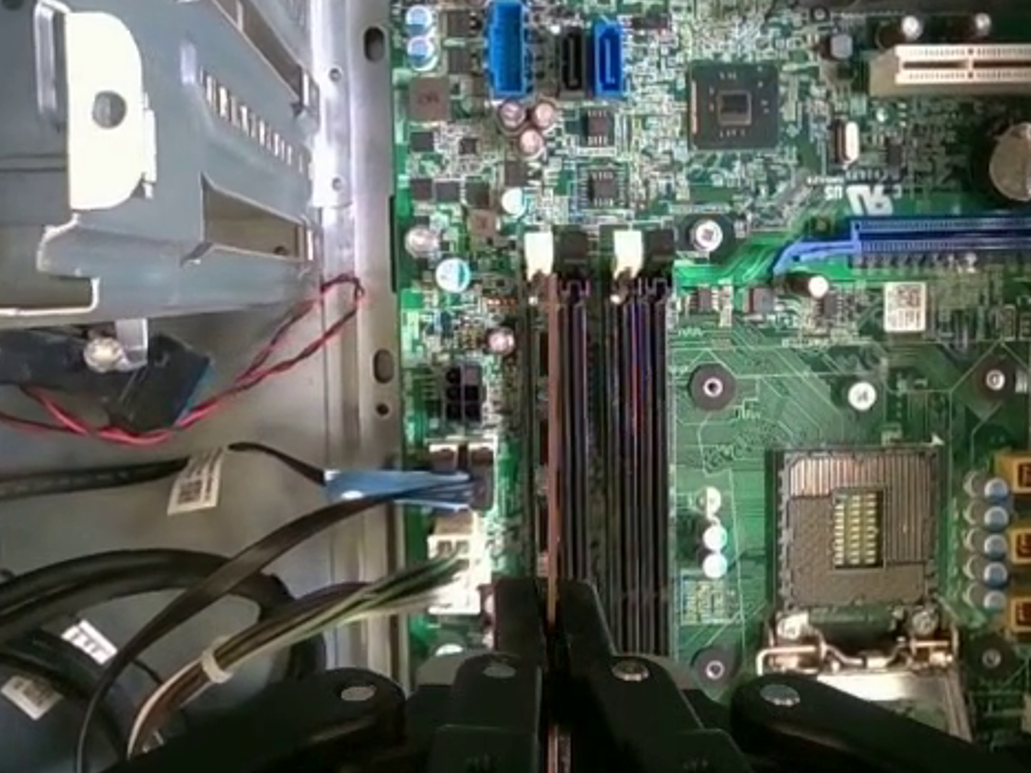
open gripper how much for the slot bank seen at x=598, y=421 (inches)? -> 1.1 inches
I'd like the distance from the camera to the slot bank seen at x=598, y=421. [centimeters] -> 22.0 centimeters
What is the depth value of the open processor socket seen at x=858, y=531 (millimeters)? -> 228 millimeters
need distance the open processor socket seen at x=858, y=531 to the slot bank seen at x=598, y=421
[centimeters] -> 7.6 centimeters
